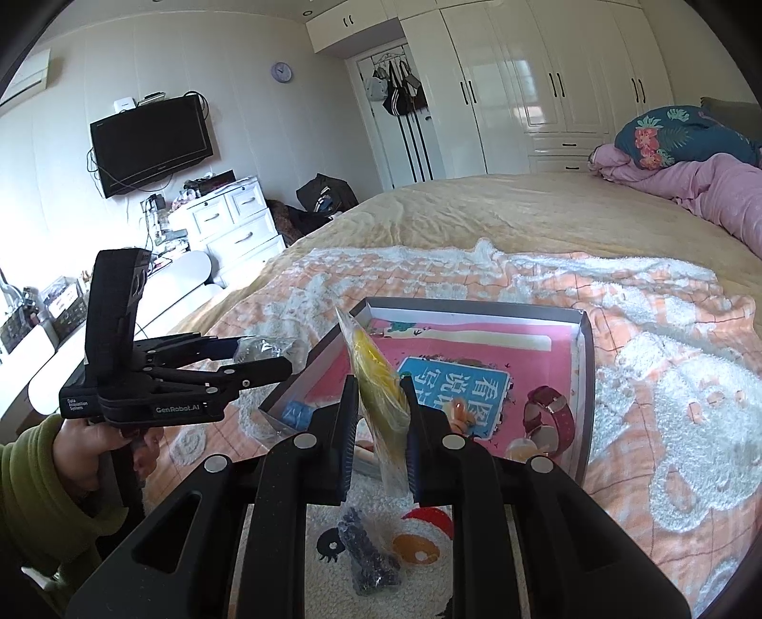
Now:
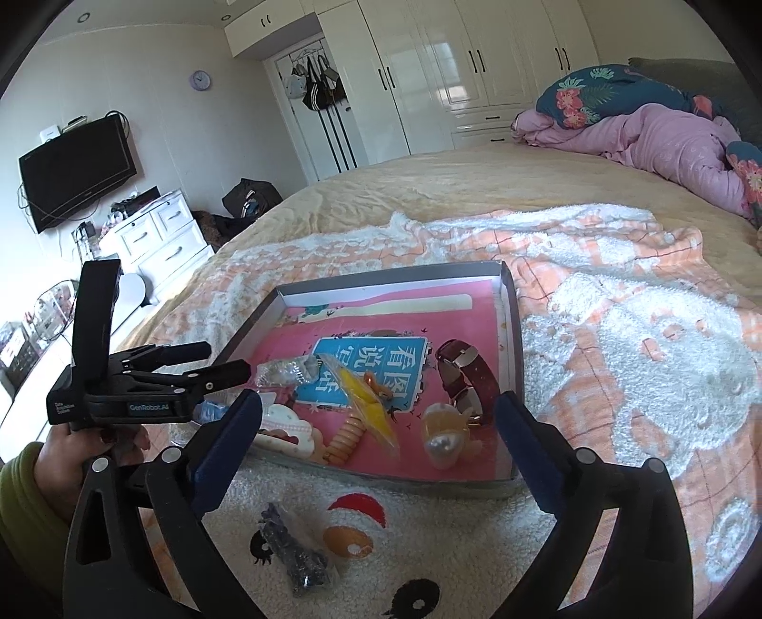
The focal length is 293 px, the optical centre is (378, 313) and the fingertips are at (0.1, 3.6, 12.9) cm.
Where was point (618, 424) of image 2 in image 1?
[656, 475]
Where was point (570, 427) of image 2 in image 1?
[619, 473]
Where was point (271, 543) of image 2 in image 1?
[349, 544]
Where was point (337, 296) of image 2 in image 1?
[425, 317]
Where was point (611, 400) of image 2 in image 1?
[654, 454]
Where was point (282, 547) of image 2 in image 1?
[361, 550]
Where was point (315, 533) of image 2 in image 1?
[387, 538]
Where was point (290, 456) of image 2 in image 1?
[373, 465]
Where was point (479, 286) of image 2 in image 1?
[559, 331]
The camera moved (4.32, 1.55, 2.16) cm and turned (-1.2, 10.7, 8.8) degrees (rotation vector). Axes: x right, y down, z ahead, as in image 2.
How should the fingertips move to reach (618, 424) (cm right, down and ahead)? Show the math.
Match in image 1: (656, 475)
Lens distortion: too large to triangulate
Estimated depth ≈ 14.1 cm
Right of the camera ≈ 16.7 cm
Down from the camera ≈ 7.7 cm
Offset = (right, down, depth) − fingertips = (16.7, 7.7, 14.1) − (0.1, 3.6, 12.9) = (16.6, 4.1, 1.2) cm
Between the fingers? no
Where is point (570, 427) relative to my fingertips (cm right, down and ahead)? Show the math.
Match in image 1: (619, 473)
Lens distortion: too large to triangulate
Estimated depth ≈ 15.8 cm
Right of the camera ≈ 13.2 cm
Down from the camera ≈ 7.9 cm
Offset = (right, down, depth) − fingertips = (13.2, 7.9, 15.8) − (0.1, 3.6, 12.9) = (13.1, 4.3, 2.9) cm
Between the fingers? no
